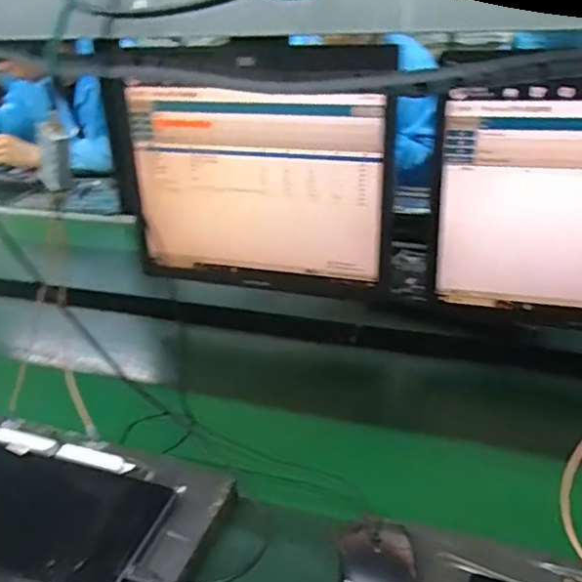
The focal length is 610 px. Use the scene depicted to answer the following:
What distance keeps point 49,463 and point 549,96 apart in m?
0.606

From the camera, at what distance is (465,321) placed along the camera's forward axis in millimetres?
858

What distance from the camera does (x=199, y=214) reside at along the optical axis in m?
0.839

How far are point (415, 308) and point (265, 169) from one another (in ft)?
0.976

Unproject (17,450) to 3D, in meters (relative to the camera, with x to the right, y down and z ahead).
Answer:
(-0.264, 0.154, 0.582)

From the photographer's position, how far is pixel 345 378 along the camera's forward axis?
0.953 m

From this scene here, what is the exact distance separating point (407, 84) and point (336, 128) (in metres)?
0.339

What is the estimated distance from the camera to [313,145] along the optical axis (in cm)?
74.0

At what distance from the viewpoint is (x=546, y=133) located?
2.086 feet

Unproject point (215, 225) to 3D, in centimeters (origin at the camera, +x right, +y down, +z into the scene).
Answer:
(-10.5, -9.1, 84.0)

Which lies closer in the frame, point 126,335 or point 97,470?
point 97,470

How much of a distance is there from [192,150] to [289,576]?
0.533 m

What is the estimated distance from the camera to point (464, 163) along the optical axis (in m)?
0.668

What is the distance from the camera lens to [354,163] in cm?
72.7

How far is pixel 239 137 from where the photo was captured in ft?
2.538

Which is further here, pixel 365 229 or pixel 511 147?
pixel 365 229

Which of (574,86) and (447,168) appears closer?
(574,86)

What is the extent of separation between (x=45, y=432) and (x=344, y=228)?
0.418m

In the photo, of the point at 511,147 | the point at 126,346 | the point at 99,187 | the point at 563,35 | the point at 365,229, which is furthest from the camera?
the point at 99,187

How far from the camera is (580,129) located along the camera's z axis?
625 millimetres

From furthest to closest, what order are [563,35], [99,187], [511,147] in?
1. [99,187]
2. [511,147]
3. [563,35]

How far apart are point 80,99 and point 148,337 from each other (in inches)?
38.71

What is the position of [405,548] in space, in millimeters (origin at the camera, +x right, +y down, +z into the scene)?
(87, 194, 456)
